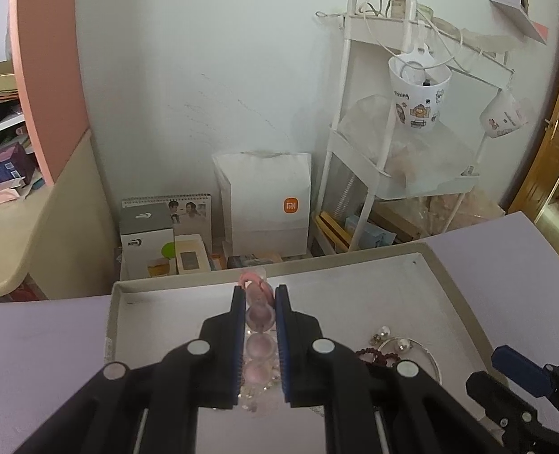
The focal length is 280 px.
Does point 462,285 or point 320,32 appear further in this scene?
point 320,32

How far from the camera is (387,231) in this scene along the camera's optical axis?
0.76m

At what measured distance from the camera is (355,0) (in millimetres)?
416

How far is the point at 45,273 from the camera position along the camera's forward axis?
269 millimetres

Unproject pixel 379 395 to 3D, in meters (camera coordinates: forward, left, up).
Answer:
(0.065, -0.030, -0.048)

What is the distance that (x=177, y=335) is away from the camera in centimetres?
18.6

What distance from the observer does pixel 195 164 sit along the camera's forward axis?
0.67 m

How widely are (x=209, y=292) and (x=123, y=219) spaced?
11.60 inches

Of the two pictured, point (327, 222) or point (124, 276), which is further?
point (327, 222)

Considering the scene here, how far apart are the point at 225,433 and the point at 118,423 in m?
0.13

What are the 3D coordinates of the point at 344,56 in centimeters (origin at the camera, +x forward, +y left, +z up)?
(51.8, -15.0, 37.8)

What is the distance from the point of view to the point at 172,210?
70.8cm

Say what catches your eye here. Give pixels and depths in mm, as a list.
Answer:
- pale wall (189,69): 501 mm
- white cart (381,151): 482 mm
- paper bag (265,204): 694 mm

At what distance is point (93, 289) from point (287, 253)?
1.693 feet

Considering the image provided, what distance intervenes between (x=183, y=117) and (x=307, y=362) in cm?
61.9

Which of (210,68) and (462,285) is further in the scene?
(210,68)

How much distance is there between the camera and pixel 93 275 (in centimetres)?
46.0

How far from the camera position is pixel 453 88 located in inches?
28.29
